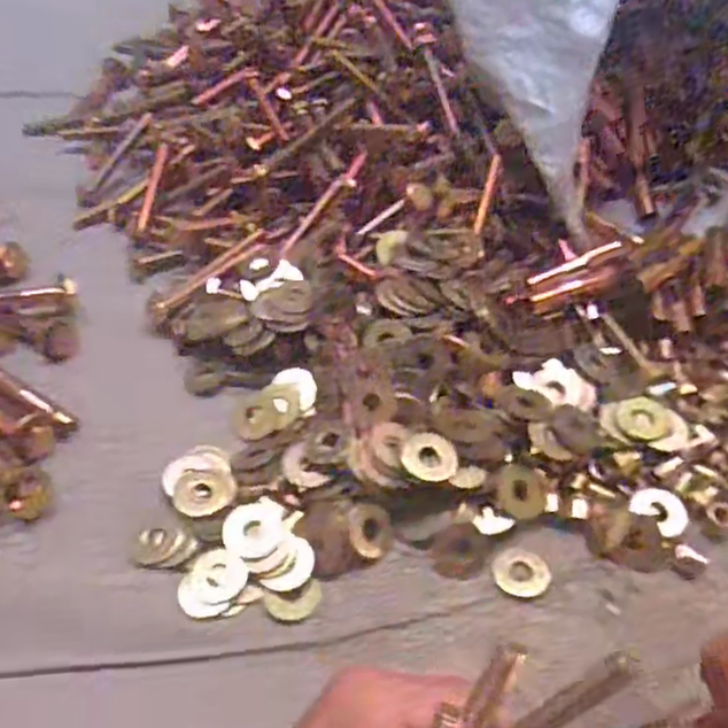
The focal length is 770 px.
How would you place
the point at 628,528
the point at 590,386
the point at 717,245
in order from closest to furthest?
1. the point at 628,528
2. the point at 590,386
3. the point at 717,245

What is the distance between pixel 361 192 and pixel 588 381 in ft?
0.484

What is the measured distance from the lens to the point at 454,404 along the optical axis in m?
0.309

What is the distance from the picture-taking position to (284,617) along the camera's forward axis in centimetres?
27.7

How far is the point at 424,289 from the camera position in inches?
12.98

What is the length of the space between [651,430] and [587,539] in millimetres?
51

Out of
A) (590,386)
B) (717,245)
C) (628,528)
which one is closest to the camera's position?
(628,528)

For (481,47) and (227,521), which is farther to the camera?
(481,47)

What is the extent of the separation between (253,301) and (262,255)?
1.30 inches

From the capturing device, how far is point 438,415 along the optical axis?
0.996ft

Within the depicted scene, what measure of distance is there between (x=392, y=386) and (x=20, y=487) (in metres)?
0.150

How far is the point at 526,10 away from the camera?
35.4 centimetres

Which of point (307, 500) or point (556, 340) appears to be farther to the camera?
point (556, 340)

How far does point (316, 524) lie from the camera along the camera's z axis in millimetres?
291

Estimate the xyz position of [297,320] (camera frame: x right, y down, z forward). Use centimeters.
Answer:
(-2.9, -1.9, 34.0)

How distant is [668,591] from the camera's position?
0.925 feet

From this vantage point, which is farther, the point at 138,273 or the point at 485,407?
the point at 138,273

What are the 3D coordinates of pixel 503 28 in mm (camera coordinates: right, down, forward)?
(66, -158, 364)

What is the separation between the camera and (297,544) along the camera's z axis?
0.941ft

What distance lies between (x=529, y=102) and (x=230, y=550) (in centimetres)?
23.3

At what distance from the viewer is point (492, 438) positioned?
0.301 meters

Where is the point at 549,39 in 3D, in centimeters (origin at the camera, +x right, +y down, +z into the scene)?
(8.2, -14.4, 34.4)

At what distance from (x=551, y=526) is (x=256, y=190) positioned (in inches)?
9.08
